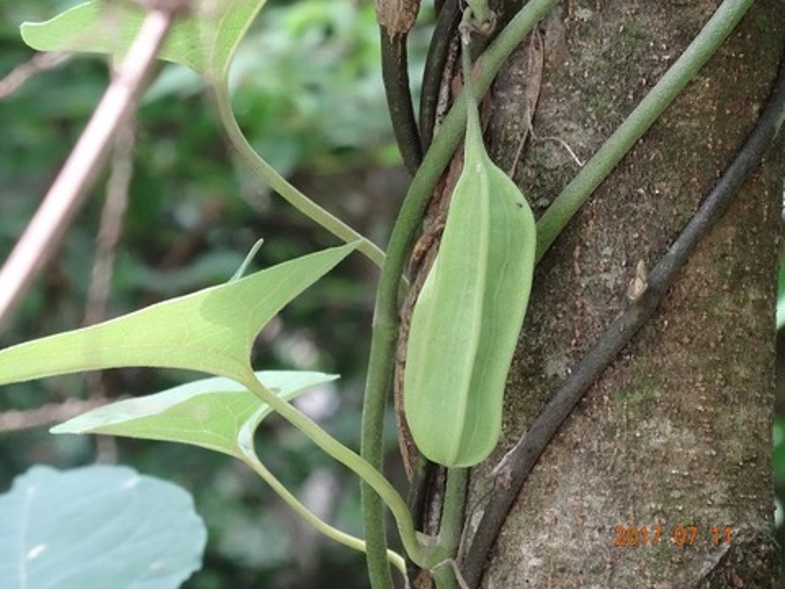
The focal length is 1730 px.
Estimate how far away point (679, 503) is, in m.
0.358
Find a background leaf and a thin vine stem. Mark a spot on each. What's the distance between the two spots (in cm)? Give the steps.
Background leaf: at (193, 413), depth ≈ 40.8 cm
Thin vine stem: at (349, 463), depth ≈ 36.4 cm
Difference in the image plane ≈ 3.8 cm
Depth difference = 40.8 - 36.4 = 4.4 cm
Distance = √(difference in the image plane² + depth difference²) = √(3.8² + 4.4²) = 5.8 cm
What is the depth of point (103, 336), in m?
0.346
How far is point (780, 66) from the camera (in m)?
0.377
